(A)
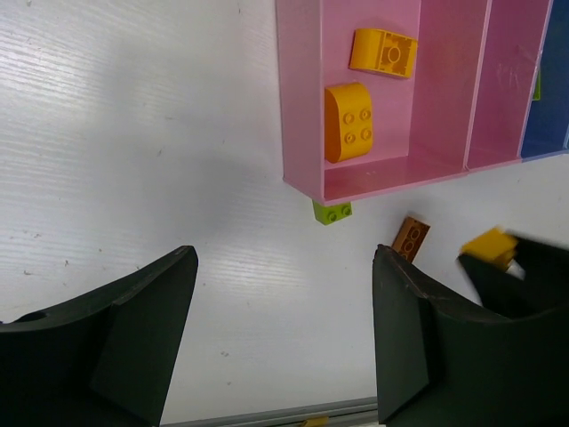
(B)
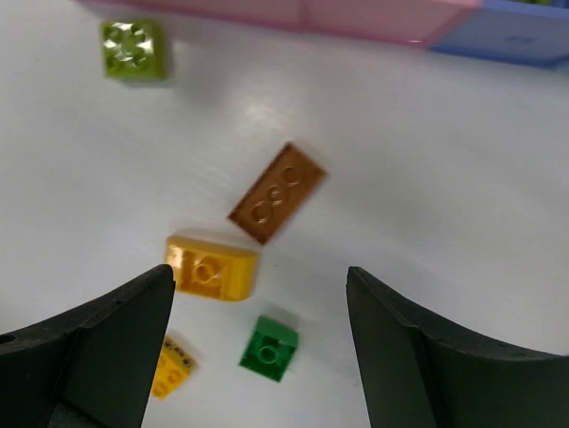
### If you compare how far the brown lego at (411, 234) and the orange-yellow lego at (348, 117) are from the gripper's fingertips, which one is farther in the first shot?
the brown lego

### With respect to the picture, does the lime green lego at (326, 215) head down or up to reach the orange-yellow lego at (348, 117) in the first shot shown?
up

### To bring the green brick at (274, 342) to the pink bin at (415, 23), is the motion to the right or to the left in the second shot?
right

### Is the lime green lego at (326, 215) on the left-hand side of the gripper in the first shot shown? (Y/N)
N

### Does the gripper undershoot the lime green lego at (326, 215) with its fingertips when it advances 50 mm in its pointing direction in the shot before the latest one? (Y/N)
Y

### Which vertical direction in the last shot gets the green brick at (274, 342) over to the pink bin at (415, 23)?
up

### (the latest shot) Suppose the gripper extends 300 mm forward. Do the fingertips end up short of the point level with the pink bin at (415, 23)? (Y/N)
N

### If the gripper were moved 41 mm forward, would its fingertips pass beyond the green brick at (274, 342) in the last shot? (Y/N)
Y

